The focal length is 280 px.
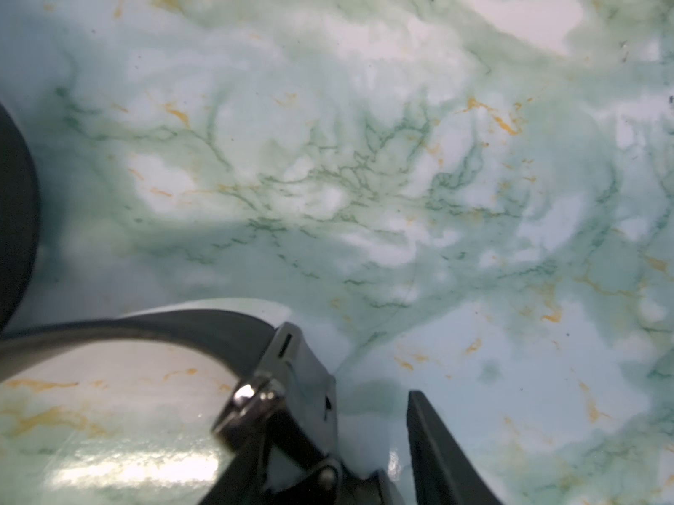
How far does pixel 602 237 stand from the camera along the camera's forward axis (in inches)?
5.08

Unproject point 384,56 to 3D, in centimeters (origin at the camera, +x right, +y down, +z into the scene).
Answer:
(2.0, -7.7, 11.8)

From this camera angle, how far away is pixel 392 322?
4.34 inches

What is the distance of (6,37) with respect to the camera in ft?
0.315

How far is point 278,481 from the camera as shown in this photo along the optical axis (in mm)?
69

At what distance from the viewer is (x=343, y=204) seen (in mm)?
110

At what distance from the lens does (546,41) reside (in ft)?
0.433

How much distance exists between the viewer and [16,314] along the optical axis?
0.091 metres

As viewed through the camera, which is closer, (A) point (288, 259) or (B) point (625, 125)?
(A) point (288, 259)

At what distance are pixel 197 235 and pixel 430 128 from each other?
101 mm

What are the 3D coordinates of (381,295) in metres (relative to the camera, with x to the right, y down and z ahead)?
(0.018, 0.015, 0.110)

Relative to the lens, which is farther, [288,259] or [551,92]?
[551,92]

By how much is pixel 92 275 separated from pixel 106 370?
0.098 ft

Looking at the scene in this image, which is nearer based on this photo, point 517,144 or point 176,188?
point 176,188

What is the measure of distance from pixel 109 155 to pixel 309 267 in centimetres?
7.8

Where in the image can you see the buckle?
(272, 406)

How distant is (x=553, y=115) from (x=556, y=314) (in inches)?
3.37

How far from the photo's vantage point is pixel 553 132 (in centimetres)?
12.9
